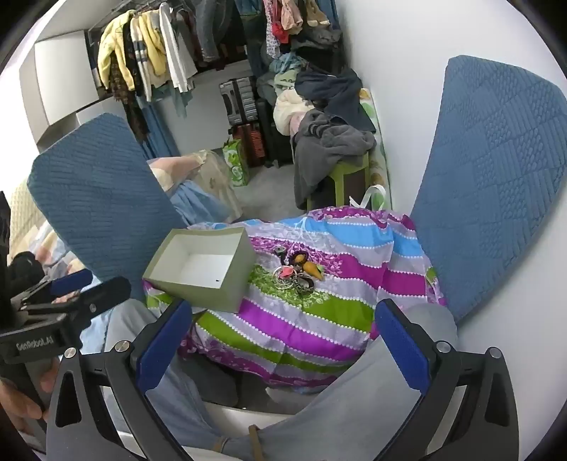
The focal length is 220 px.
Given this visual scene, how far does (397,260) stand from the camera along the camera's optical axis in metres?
0.480

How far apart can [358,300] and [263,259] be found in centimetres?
26.4

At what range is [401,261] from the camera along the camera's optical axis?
47.5 centimetres

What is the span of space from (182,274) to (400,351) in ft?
2.020

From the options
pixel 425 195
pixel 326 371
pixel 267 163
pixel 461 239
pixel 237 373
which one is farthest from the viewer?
pixel 267 163

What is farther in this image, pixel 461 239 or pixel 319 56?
pixel 319 56

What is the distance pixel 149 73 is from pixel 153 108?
116.1 centimetres

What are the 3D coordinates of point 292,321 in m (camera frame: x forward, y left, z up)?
(0.426, -0.023, -0.175)

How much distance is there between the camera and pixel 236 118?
61.73 inches

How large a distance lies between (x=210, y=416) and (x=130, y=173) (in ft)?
2.012

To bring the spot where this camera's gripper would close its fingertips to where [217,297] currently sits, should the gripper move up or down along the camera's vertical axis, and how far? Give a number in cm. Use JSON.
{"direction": "down", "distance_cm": 8.9}

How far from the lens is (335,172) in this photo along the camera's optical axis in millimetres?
860

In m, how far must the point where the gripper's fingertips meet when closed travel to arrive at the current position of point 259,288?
0.384

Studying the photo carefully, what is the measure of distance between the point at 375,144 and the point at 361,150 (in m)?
0.208

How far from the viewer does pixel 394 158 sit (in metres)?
0.819

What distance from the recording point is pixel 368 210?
0.614 m

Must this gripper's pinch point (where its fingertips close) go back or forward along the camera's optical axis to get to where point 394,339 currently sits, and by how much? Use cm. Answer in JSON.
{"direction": "back", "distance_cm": 4.6}

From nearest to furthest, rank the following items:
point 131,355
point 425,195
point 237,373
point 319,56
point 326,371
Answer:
1. point 131,355
2. point 326,371
3. point 425,195
4. point 237,373
5. point 319,56

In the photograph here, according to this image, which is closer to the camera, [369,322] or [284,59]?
[369,322]

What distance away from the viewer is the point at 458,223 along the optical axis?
1.098ft

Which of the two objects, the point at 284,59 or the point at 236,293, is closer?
the point at 236,293

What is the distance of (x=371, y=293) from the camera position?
44.0 centimetres

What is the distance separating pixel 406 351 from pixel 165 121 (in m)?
2.865

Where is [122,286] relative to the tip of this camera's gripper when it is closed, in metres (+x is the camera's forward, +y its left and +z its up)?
(-0.011, 0.111, 0.002)

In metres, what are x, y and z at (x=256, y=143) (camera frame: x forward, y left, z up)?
(1.739, 0.219, 0.799)

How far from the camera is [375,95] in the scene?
0.862 metres

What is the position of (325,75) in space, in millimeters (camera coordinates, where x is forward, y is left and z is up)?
(975, -253, 924)
